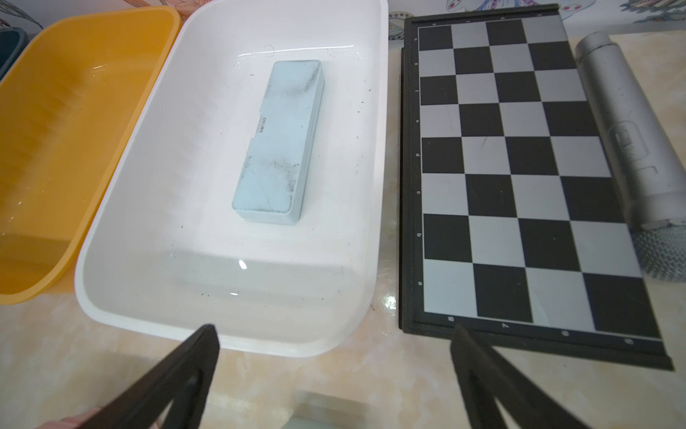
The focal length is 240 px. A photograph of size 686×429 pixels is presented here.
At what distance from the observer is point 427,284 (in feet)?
0.61

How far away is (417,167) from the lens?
220 millimetres

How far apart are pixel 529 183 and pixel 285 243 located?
8.94 inches

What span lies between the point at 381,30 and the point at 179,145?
0.26 metres

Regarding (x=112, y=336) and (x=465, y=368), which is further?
(x=112, y=336)

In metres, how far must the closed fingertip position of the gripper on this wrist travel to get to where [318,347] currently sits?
0.06

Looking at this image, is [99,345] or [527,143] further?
[99,345]

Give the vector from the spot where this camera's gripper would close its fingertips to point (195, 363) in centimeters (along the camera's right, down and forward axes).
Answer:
(-4.8, -0.1, -1.4)

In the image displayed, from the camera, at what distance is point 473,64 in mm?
249

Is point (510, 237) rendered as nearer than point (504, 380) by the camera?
No

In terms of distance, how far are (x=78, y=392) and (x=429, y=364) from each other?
1.098 ft

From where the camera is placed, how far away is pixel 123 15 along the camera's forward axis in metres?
0.34

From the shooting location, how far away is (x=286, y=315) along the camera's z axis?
0.732ft

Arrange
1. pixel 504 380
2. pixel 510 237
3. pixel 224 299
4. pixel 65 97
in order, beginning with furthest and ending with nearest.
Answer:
pixel 65 97 → pixel 224 299 → pixel 510 237 → pixel 504 380

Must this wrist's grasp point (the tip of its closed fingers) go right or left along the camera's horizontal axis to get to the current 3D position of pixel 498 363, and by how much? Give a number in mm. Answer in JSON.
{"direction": "right", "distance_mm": 49}

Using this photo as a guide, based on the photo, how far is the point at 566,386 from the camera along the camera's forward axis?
0.590 feet

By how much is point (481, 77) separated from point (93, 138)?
520 mm

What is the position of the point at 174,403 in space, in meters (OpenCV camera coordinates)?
(-0.049, 0.056, 0.073)

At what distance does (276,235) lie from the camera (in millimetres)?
256

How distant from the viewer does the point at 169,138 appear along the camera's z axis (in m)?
0.28

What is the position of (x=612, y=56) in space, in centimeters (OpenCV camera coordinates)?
(27.1, -13.7, 23.4)

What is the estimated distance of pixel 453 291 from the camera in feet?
0.59

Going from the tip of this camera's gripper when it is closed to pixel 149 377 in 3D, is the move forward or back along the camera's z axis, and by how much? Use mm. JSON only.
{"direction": "back", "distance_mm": 26}

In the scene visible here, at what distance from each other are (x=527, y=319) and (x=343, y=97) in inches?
10.81

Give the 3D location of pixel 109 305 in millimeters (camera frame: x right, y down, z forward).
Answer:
(-180, 73, 191)

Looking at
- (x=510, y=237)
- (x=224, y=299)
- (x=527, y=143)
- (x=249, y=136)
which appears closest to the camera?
(x=510, y=237)

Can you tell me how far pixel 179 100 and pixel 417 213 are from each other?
0.30 m
